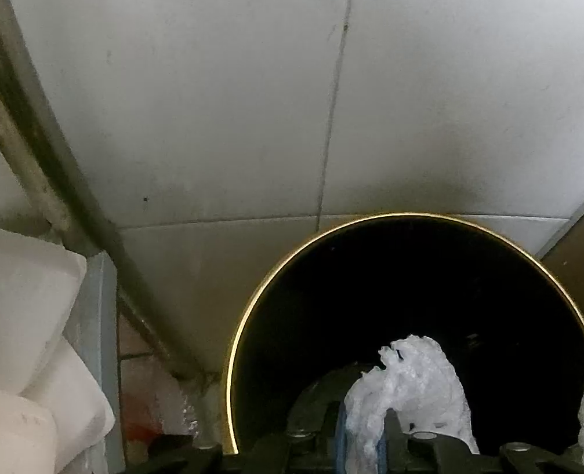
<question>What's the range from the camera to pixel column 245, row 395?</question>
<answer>Approximately 9.1 inches.</answer>
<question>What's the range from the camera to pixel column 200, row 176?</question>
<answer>Approximately 11.0 inches.</answer>
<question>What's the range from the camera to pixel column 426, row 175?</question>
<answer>Approximately 11.3 inches.</answer>
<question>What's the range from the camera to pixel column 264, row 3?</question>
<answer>Approximately 7.2 inches.</answer>
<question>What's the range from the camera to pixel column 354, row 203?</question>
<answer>Approximately 12.3 inches.</answer>
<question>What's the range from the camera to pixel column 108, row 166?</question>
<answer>Approximately 10.3 inches.</answer>
